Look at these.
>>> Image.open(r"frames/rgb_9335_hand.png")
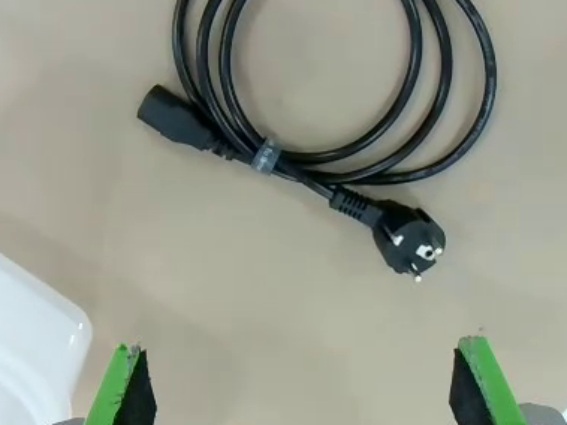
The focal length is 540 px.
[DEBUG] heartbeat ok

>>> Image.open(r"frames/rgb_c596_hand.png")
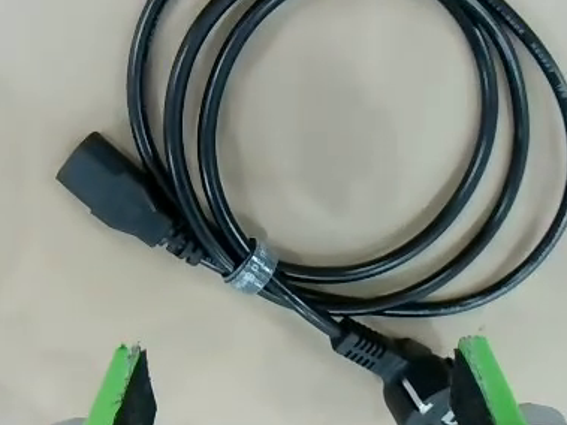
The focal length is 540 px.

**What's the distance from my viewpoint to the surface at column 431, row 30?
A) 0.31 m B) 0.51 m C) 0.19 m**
C)

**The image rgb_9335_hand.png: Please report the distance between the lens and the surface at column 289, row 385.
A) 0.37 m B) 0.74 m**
A)

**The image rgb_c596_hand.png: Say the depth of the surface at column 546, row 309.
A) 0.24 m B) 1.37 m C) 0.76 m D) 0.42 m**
A)

